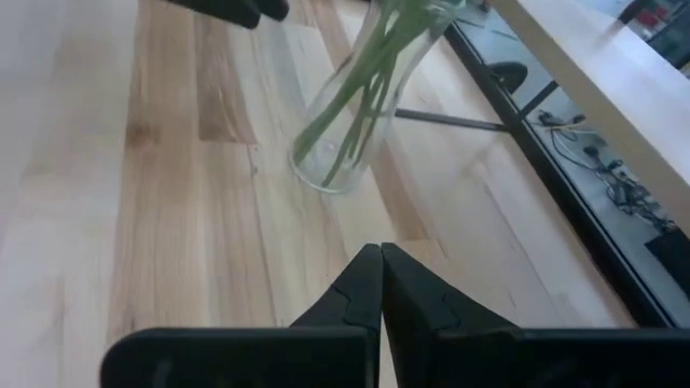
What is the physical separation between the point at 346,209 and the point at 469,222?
11.7 cm

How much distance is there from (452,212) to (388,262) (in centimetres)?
22.6

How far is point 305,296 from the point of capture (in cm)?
20.4

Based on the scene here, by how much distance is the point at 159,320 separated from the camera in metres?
0.167

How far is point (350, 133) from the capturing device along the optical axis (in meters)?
0.223

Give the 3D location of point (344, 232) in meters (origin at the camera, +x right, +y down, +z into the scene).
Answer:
(-0.001, 0.025, 0.242)

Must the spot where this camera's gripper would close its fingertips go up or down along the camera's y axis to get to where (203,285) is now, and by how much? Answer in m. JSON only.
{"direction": "down", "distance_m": 0.029}

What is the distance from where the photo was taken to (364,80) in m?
0.197

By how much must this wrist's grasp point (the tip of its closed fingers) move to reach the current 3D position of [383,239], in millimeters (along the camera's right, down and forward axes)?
(16, 13, 143)

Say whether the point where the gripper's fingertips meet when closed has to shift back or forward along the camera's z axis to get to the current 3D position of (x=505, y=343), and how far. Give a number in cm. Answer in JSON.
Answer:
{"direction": "back", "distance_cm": 7.1}

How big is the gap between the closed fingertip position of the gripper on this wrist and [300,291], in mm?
109

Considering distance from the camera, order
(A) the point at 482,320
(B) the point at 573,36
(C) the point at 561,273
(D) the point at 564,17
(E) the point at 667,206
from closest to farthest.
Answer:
(A) the point at 482,320
(E) the point at 667,206
(B) the point at 573,36
(D) the point at 564,17
(C) the point at 561,273

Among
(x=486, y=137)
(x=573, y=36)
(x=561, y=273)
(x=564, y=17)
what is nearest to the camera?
(x=573, y=36)

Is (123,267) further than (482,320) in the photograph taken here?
Yes

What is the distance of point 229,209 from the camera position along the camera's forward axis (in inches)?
8.52

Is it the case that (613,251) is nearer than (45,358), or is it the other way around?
(45,358)

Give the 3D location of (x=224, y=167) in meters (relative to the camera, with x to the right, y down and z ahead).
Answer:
(-0.081, -0.019, 0.233)

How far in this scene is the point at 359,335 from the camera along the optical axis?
0.035 metres

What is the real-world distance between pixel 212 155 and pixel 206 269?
82 millimetres

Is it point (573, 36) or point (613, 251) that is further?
point (613, 251)

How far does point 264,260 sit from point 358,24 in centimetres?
34.9

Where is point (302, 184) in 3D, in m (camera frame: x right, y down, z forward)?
(-0.031, -0.008, 0.251)

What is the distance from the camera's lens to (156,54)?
0.268m

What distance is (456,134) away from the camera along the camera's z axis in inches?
14.88

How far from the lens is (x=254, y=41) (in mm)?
329

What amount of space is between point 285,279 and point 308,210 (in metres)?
0.054

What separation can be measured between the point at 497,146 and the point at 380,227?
8.73 inches
